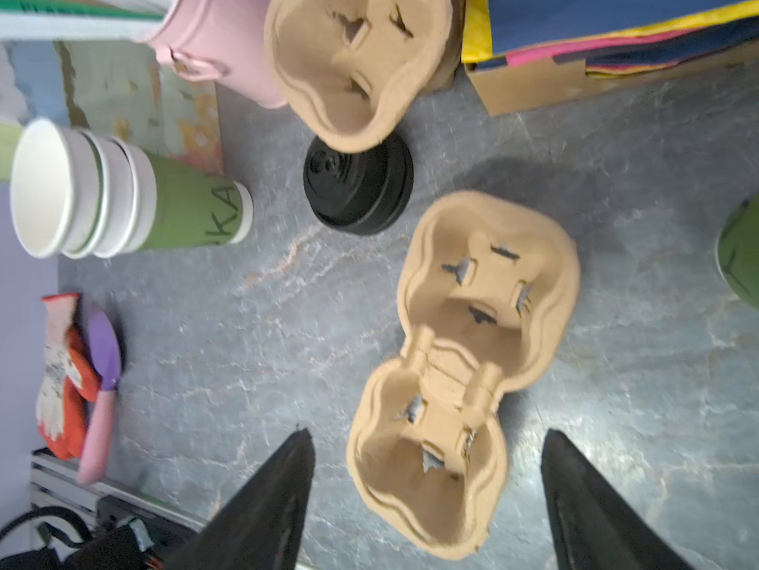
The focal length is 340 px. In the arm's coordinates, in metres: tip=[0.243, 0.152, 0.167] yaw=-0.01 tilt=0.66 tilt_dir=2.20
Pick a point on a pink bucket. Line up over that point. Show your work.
Pink bucket: at (207, 37)
Spot straight below the gripper: (510, 352)
Gap right in the image ≈ -0.204 m
Gap up in the image ≈ 0.210 m
Image right, in the arm's axes = (cos(yaw), sin(yaw)) = (cos(-0.01), sin(-0.01)) = (1.000, -0.010)
Image up, in the arm's axes = (-sin(yaw), cos(yaw)) = (0.010, 1.000)
Move = gap right * image right + gap up * image up = -0.204 * (1.000, -0.010) + 0.210 * (0.010, 1.000) = (-0.202, 0.212) m
Goal = tip + move = (0.243, 0.152) + (-0.202, 0.212) = (0.041, 0.364) m
Distance to move = sqrt((-0.202)^2 + 0.212^2) = 0.293 m
Lined up before moving (within 0.02 m)? 0.293 >= 0.02, so no
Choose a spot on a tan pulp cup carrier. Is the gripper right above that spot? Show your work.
Tan pulp cup carrier: at (489, 276)
Spot straight below the gripper: (510, 352)
Gap right in the image ≈ -0.019 m
Gap up in the image ≈ 0.044 m
Image right, in the arm's axes = (cos(yaw), sin(yaw)) = (cos(-0.01), sin(-0.01)) = (1.000, -0.010)
Image up, in the arm's axes = (-sin(yaw), cos(yaw)) = (0.010, 1.000)
Move = gap right * image right + gap up * image up = -0.019 * (1.000, -0.010) + 0.044 * (0.010, 1.000) = (-0.019, 0.044) m
Goal = tip + move = (0.243, 0.152) + (-0.019, 0.044) = (0.224, 0.196) m
Distance to move = sqrt((-0.019)^2 + 0.044^2) = 0.048 m
Lined up (within 0.02 m)? 0.048 >= 0.02, so no
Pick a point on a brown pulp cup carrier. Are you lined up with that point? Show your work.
Brown pulp cup carrier: at (358, 22)
Spot straight below the gripper: (510, 352)
Gap right in the image ≈ -0.089 m
Gap up in the image ≈ 0.203 m
Image right, in the arm's axes = (cos(yaw), sin(yaw)) = (cos(-0.01), sin(-0.01)) = (1.000, -0.010)
Image up, in the arm's axes = (-sin(yaw), cos(yaw)) = (0.010, 1.000)
Move = gap right * image right + gap up * image up = -0.089 * (1.000, -0.010) + 0.203 * (0.010, 1.000) = (-0.087, 0.204) m
Goal = tip + move = (0.243, 0.152) + (-0.087, 0.204) = (0.156, 0.356) m
Distance to move = sqrt((-0.087)^2 + 0.204^2) = 0.222 m
Lined up (within 0.02 m)? 0.222 >= 0.02, so no
